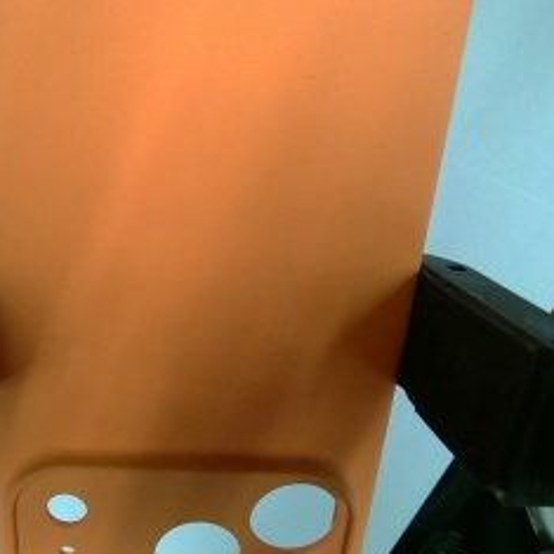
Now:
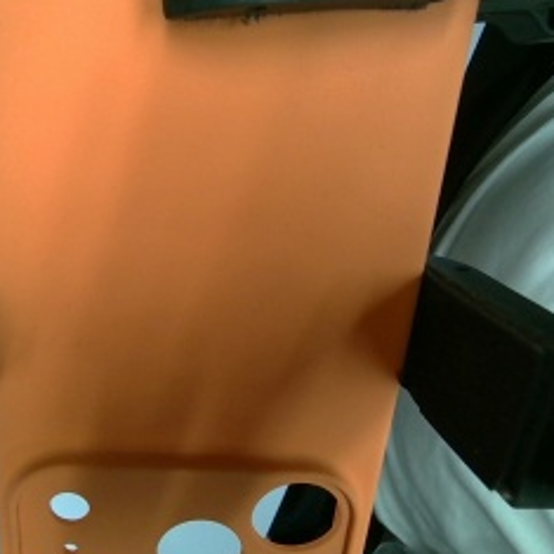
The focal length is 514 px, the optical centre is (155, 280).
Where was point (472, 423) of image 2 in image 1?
on the gripper
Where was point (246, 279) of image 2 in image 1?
moved
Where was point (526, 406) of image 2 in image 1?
on the gripper
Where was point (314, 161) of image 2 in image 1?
moved
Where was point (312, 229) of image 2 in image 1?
moved
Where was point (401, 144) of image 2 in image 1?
moved
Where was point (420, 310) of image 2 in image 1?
on the gripper
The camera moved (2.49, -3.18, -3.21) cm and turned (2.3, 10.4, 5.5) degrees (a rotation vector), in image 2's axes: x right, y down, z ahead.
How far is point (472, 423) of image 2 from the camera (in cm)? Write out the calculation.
In image 1: it moves with the camera, so can't triangulate
Depth by eye ≈ 7.2 cm
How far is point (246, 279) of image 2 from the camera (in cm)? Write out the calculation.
In image 1: it moved, so can't triangulate
Depth by eye ≈ 8.0 cm
